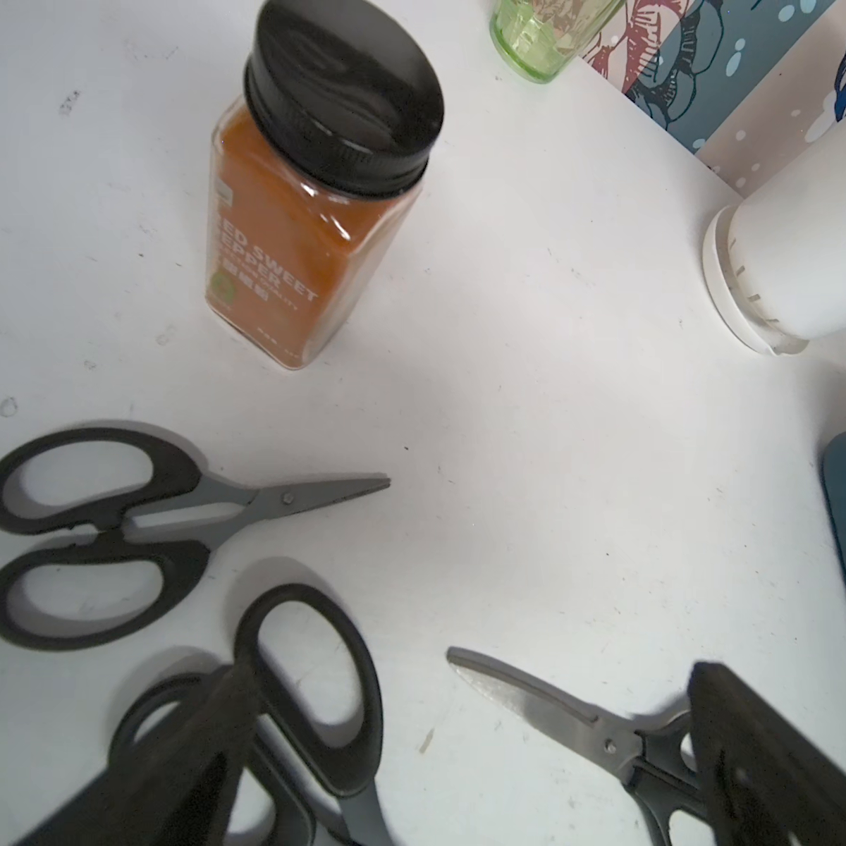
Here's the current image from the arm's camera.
Question: Hand frame: the orange spice bottle seen at x=323, y=142's up/down offset from the tool axis? Answer in a sentence.
Answer: The tool-frame vertical offset from the gripper line to the orange spice bottle seen at x=323, y=142 comes out to 0.091 m up.

Question: Gripper pointing at the wide-looped black-handled scissors seen at x=178, y=548 with under 0.04 m of offset from its axis?
Answer: no

Question: The orange spice bottle seen at x=323, y=142 sits on which side of the fingers, left or right? Answer in a sentence.
Answer: To center on the orange spice bottle seen at x=323, y=142, the arm must translate left.

Question: From the camera, how far is the orange spice bottle seen at x=323, y=142? Answer in a sentence.
Answer: The picture puts the orange spice bottle seen at x=323, y=142 at a depth of 0.100 m.

Question: camera to the wide-looped black-handled scissors seen at x=178, y=548 distance pls
Answer in a sentence.
Answer: The z-distance from the camera to the wide-looped black-handled scissors seen at x=178, y=548 is 0.149 m.

